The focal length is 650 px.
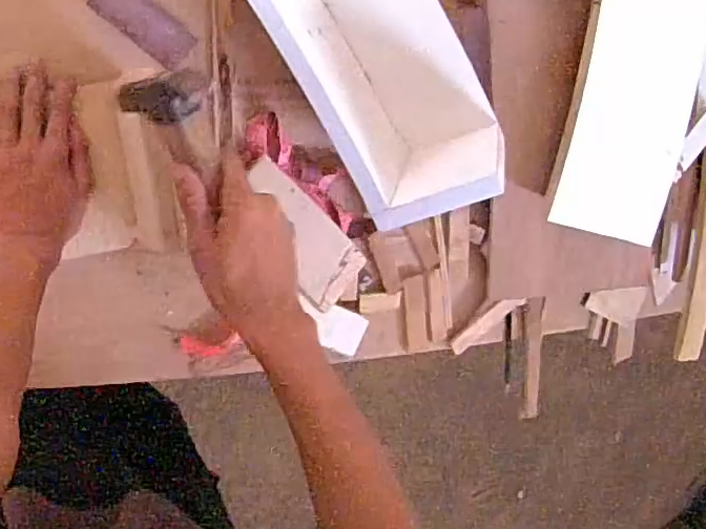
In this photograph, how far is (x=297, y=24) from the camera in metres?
0.510

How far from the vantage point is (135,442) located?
20.99 inches

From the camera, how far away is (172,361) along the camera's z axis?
1.978 feet

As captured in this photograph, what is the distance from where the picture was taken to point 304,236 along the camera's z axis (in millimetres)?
625

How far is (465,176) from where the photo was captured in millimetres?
557

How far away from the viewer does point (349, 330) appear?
2.218 ft
